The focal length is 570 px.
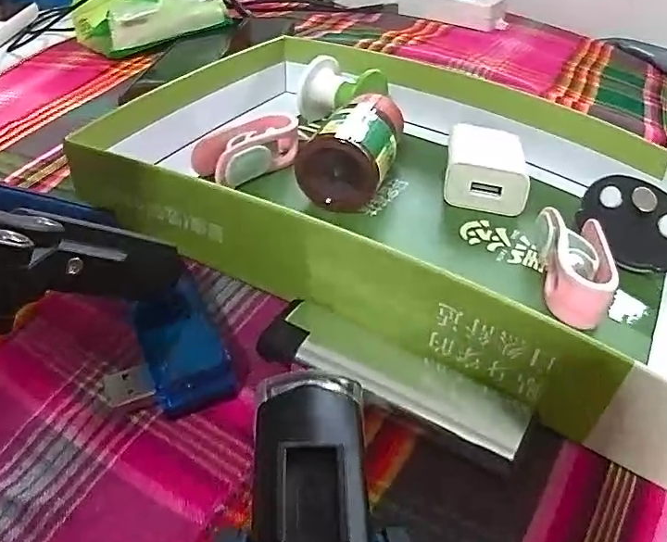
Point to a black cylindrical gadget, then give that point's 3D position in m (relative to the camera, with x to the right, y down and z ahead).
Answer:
[310,494], at (-0.004, 0.044, 0.106)

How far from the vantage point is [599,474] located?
0.443ft

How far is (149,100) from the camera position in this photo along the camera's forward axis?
0.229 metres

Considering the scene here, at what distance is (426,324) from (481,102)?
14.8 cm

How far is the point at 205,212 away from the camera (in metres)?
0.174

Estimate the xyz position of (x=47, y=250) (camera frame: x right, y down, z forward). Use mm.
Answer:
(-62, -7, 115)

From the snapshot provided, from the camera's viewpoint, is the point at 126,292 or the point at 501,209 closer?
the point at 126,292

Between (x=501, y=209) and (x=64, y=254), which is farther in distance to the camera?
(x=501, y=209)

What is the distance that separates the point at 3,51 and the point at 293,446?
1.736ft

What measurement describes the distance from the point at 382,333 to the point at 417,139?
0.450 feet

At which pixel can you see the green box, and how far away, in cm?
(401,308), 15.1 cm

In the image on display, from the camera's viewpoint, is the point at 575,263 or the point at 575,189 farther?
the point at 575,189

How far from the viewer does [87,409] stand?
0.147 meters

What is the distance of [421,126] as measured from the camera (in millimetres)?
276

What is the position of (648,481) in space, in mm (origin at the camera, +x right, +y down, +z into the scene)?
(89, 53, 133)

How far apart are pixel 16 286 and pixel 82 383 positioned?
0.070 meters

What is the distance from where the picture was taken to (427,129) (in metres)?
0.275

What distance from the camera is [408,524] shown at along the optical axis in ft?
0.409

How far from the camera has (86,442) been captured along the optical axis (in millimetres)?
139
